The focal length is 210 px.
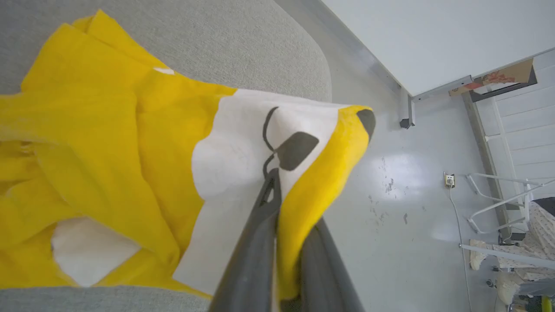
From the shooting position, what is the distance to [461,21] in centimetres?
81.7

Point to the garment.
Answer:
(130, 143)

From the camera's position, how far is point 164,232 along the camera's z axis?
114mm

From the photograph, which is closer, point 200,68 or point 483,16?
point 200,68

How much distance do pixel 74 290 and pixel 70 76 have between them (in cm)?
13.7

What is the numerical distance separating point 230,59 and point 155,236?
19.0 cm

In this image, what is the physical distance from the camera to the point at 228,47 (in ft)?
0.766

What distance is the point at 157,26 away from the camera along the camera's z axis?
0.619ft

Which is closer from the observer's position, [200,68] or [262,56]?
[200,68]

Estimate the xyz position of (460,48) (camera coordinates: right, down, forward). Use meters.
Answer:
(0.819, -0.476, 0.927)

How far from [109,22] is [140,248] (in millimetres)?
162

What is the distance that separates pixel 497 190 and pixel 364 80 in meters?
2.331

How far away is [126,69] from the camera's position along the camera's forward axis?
15.0 centimetres

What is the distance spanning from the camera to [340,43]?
107.6 centimetres

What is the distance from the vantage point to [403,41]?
95.9 cm

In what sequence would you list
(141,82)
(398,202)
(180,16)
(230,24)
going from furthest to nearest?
(398,202), (230,24), (180,16), (141,82)

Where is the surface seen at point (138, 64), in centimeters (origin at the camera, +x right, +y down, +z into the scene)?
(-10.3, -6.7, 15.7)

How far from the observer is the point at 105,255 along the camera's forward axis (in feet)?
0.395
